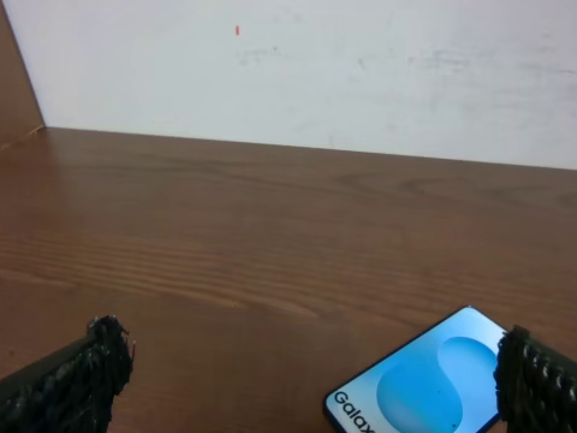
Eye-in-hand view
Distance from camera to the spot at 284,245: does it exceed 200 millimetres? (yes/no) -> Yes
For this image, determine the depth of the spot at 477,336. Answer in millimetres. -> The depth is 296 millimetres.
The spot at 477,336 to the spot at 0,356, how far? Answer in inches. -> The distance is about 14.2 inches.
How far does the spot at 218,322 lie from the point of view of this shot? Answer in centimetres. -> 32.1 centimetres, roughly.
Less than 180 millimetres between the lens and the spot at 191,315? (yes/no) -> No
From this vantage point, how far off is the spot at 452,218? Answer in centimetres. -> About 44.8 centimetres from the camera.
